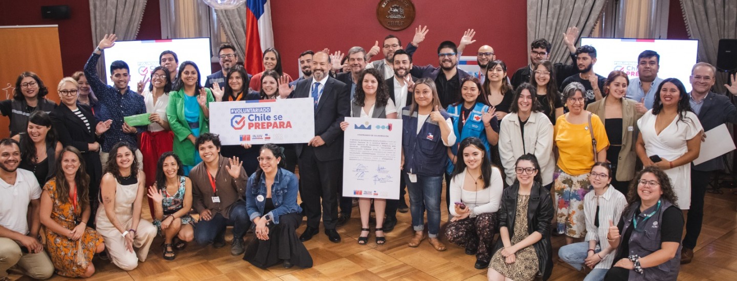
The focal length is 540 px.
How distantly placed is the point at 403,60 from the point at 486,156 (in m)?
1.11

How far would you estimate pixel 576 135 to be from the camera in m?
3.73

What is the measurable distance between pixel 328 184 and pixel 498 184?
51.9 inches

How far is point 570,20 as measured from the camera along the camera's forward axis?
6.85 metres

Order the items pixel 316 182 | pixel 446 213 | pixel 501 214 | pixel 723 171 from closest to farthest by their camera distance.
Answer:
pixel 501 214
pixel 316 182
pixel 446 213
pixel 723 171

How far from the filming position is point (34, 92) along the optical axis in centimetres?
418

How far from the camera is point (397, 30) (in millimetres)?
7219

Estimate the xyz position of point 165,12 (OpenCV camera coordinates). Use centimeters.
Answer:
(-269, -170, 714)

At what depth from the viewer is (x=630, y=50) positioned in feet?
20.6

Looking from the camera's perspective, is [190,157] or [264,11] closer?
[190,157]

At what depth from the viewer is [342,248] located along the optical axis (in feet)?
13.8

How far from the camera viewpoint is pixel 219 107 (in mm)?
4297

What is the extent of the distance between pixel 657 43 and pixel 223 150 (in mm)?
4950

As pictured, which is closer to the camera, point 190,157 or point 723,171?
point 190,157

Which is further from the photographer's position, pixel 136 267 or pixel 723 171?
pixel 723 171

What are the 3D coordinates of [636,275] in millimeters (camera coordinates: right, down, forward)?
(1520, 766, 3053)

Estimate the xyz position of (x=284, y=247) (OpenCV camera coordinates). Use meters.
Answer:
(-0.59, 0.76, 3.81)

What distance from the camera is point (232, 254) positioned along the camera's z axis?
4113mm

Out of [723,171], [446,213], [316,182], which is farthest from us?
[723,171]

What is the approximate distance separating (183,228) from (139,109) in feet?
3.63

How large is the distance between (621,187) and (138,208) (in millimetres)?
3510

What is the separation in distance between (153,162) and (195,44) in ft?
8.83

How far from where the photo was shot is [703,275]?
3645 mm
